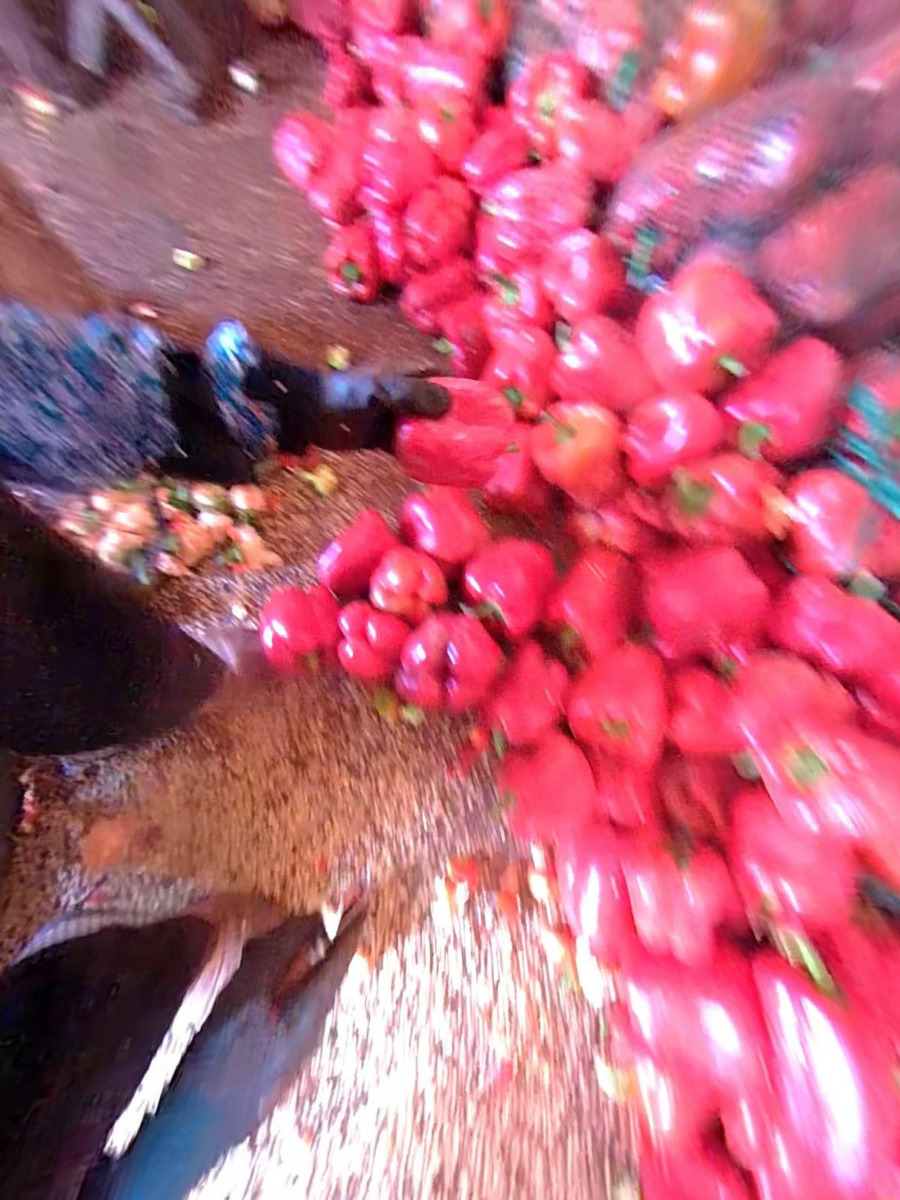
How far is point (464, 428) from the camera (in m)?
0.358
